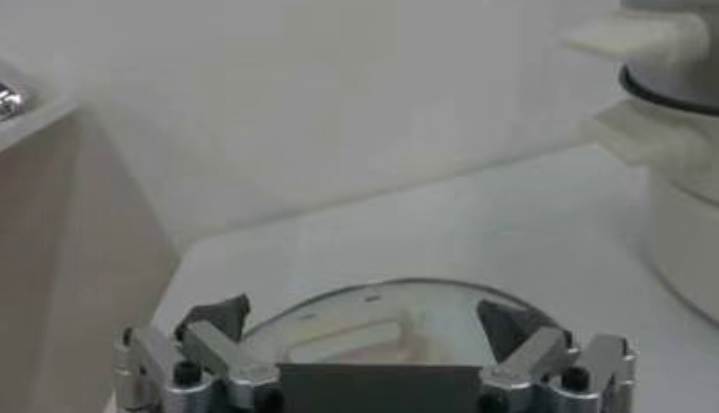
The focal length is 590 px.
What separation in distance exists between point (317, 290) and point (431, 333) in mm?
133

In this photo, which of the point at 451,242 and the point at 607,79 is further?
the point at 607,79

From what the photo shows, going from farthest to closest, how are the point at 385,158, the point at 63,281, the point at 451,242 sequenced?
the point at 63,281 → the point at 385,158 → the point at 451,242

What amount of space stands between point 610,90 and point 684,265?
0.34 m

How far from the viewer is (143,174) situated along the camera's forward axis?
69.6 centimetres

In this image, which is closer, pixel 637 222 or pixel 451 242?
pixel 637 222

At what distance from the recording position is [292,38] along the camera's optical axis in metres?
0.63

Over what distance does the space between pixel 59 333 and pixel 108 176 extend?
0.24 meters

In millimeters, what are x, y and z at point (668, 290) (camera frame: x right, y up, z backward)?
(213, -57, -415)

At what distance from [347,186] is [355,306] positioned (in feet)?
0.80

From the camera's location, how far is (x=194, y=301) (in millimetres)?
570

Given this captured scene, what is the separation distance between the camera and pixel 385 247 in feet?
1.89

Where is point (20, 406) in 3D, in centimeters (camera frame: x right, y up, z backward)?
(-47.5, -27.9, -82.5)

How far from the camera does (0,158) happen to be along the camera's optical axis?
681 millimetres

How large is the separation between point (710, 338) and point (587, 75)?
366 millimetres

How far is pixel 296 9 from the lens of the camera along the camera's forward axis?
0.62 meters

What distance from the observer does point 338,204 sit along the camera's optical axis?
69.5 centimetres

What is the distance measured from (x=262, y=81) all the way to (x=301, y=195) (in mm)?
145

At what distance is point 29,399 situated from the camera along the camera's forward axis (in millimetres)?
821

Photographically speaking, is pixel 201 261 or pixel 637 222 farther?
pixel 201 261

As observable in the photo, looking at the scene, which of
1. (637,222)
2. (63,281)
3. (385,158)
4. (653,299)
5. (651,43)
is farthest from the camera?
(63,281)

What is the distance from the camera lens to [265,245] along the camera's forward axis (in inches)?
25.42

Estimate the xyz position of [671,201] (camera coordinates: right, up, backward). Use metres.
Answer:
(0.194, 0.004, -0.371)
